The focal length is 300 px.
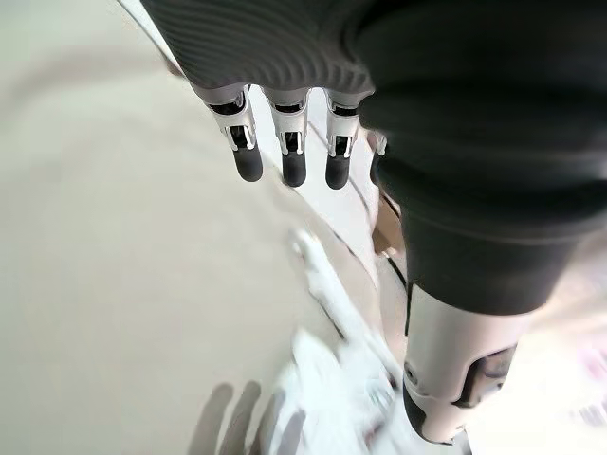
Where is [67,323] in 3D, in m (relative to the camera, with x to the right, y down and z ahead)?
(-0.146, 0.048, 0.174)

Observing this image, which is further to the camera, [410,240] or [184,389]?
[184,389]

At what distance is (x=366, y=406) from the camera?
29.3cm

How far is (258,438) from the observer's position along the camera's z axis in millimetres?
233

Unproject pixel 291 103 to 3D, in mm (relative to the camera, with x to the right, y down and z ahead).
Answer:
(-9, -56, 120)

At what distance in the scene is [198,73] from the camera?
82mm

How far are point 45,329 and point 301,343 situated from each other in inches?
8.31

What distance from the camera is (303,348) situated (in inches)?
12.25

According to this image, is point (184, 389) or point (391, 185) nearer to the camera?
point (391, 185)

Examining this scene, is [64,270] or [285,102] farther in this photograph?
[64,270]

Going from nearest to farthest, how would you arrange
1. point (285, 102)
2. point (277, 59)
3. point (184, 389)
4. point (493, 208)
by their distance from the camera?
point (493, 208), point (277, 59), point (285, 102), point (184, 389)

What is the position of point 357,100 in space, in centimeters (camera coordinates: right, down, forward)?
(1.6, -5.6, 11.6)

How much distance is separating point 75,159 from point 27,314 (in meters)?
0.117

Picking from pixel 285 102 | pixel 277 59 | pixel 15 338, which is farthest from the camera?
pixel 15 338

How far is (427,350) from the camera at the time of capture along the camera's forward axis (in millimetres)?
68

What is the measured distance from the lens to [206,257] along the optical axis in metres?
0.274

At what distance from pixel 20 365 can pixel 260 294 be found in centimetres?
18.4

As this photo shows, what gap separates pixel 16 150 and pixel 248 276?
0.638 ft

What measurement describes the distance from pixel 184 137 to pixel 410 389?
1.105ft

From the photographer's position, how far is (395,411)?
0.319 metres

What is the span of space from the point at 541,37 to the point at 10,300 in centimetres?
23.4

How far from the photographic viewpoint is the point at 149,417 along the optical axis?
18.8 centimetres

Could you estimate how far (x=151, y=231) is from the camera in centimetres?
24.1
